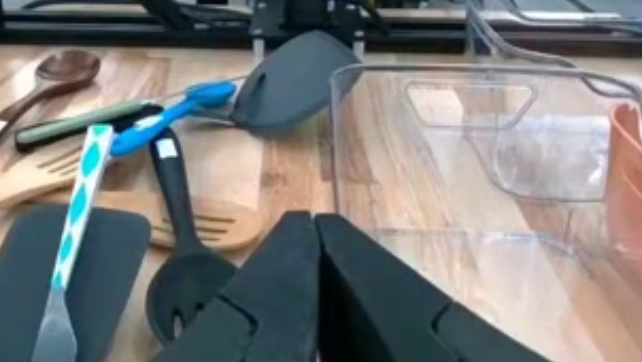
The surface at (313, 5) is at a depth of 0.732 m.
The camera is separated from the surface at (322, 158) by 0.532 m.
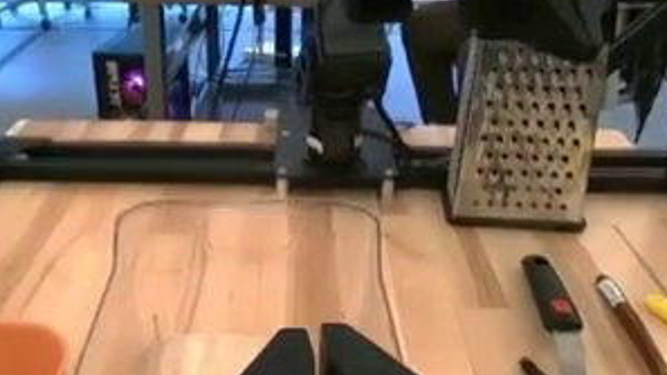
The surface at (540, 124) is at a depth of 0.671 m.
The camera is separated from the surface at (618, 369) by 0.513 m.
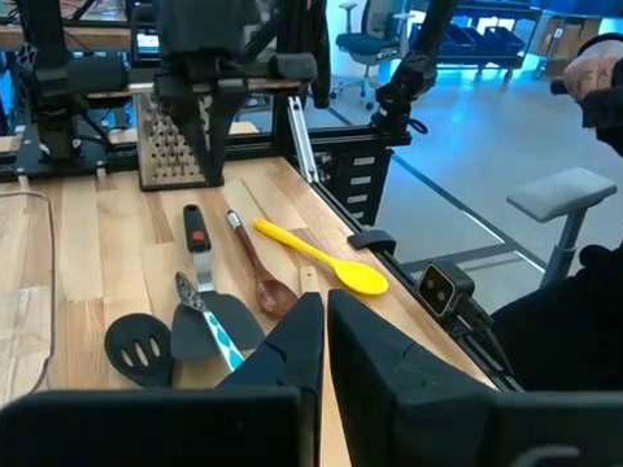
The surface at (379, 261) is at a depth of 0.530 m.
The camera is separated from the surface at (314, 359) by 0.068 m.
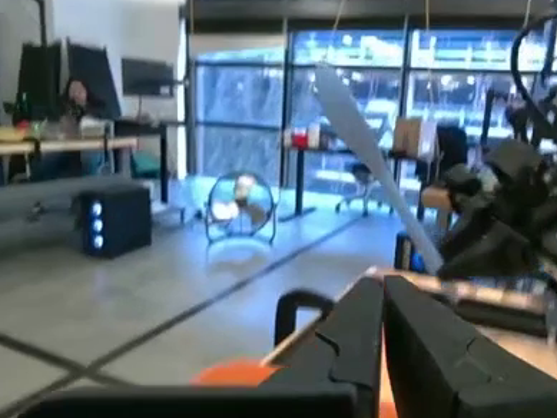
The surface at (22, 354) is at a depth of 2.331 m.
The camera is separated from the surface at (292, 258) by 3.761 m.
